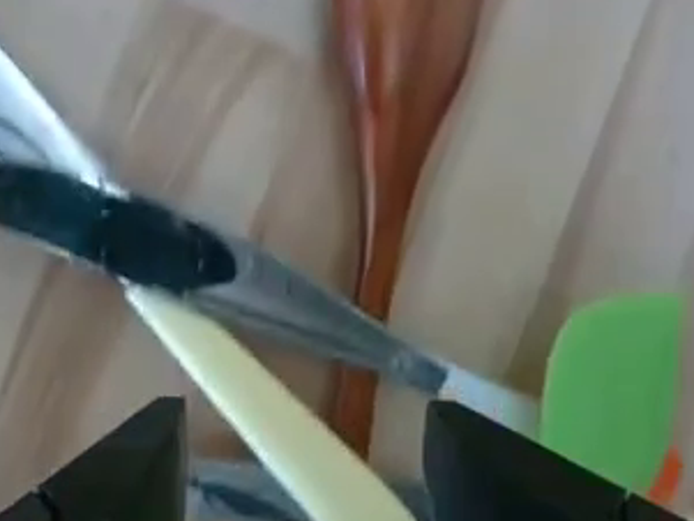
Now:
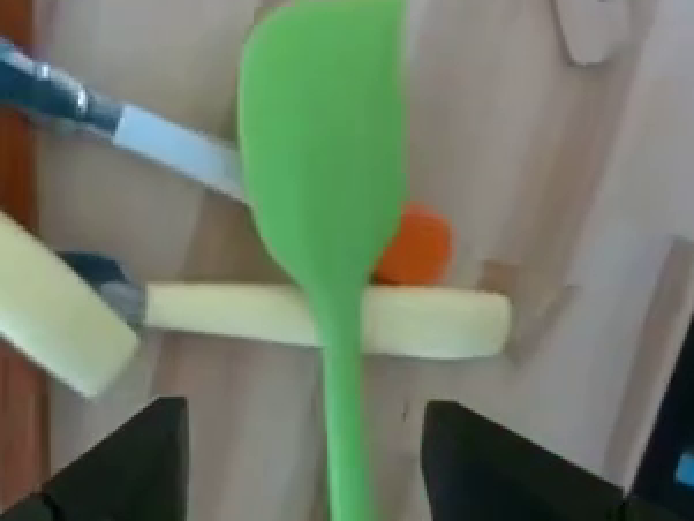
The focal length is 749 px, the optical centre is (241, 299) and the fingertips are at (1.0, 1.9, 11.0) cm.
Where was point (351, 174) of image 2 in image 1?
[630, 432]
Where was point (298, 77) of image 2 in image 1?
[599, 358]
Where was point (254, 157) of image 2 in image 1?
[553, 414]
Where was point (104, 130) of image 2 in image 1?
[434, 385]
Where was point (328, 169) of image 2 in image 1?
[612, 428]
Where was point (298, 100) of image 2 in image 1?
[597, 375]
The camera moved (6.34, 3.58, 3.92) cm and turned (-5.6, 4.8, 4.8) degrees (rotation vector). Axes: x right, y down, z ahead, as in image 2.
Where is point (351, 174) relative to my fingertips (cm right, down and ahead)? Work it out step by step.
In image 1: (630, 432)
Lens distortion: small
Corrected for the turn = (630, 432) rotated by (5.6, -4.8, -4.8) degrees = (556, 325)
Disparity in x = 556 - 351 = 205 px
Pixels from centre = 556 - 241 = 315 px
Depth = (focal length * move right - pixels from centre * move ahead) / disparity = (749 * 6.34 - 315 * 3.92) / 205 = (4748.66 - 1234.8) / 205 = 3513.86 / 205 = 17.1 cm
Right of the camera = (x - centre x) * depth / focal length = (351 - 241) * 17.1 / 749 = 2.5 cm
Down from the camera = (y - centre y) * depth / focal length = (174 - 299) * 17.1 / 749 = -2.9 cm
From the fingertips = (right, down, depth) - fingertips = (2.5, -2.9, 17.1) - (1.0, 1.9, 11.0) = (1.5, -4.8, 6.1) cm
If I closed now, would that point be between the fingertips? no
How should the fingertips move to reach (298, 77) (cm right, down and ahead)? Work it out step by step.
In image 1: (599, 358)
Lens distortion: small
Corrected for the turn = (599, 358) rotated by (5.6, -4.8, -4.8) degrees = (525, 257)
Disparity in x = 525 - 298 = 227 px
Pixels from centre = 525 - 241 = 284 px
Depth = (focal length * move right - pixels from centre * move ahead) / disparity = (749 * 6.34 - 284 * 3.92) / 227 = (4748.66 - 1113.28) / 227 = 3635.38 / 227 = 16.0 cm
Right of the camera = (x - centre x) * depth / focal length = (298 - 241) * 16.0 / 749 = 1.2 cm
Down from the camera = (y - centre y) * depth / focal length = (77 - 299) * 16.0 / 749 = -4.7 cm
From the fingertips = (right, down, depth) - fingertips = (1.2, -4.7, 16.0) - (1.0, 1.9, 11.0) = (0.2, -6.6, 5.0) cm
If I closed now, would that point be between the fingertips? no
